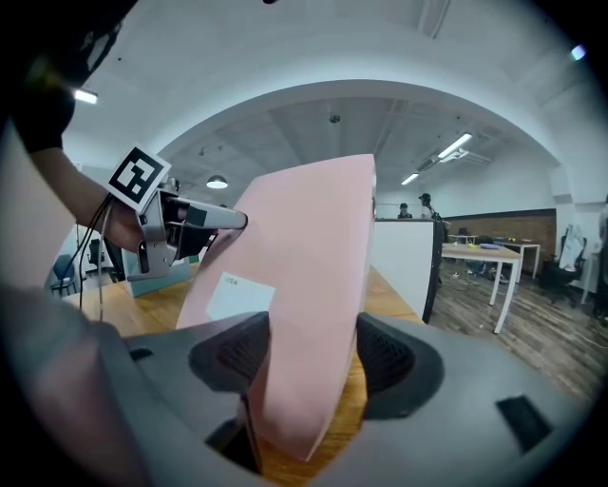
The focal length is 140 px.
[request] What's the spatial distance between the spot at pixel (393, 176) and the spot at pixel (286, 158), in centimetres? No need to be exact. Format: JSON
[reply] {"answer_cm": 434}
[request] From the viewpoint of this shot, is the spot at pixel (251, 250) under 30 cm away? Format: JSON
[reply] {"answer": true}
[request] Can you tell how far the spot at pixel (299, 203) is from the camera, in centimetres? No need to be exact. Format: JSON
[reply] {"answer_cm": 14}
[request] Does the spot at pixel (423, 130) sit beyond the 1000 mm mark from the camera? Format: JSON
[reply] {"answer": true}
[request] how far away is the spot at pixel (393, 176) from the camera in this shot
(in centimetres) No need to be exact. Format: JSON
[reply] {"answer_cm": 518}
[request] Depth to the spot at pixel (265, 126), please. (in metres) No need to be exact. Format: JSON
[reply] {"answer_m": 2.85}
